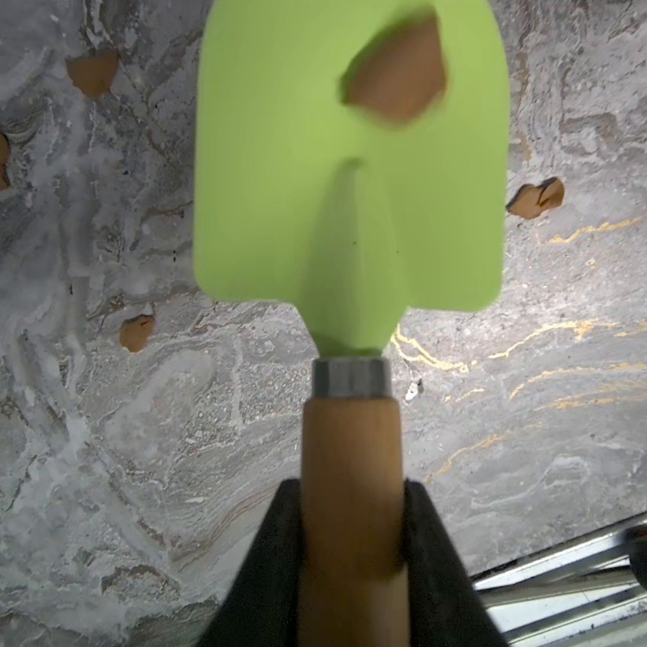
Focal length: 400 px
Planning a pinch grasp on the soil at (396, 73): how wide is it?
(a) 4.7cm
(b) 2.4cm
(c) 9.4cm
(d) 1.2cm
b
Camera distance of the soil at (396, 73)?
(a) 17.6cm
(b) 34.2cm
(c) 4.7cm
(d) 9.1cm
d
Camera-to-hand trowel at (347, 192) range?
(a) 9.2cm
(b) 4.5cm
a
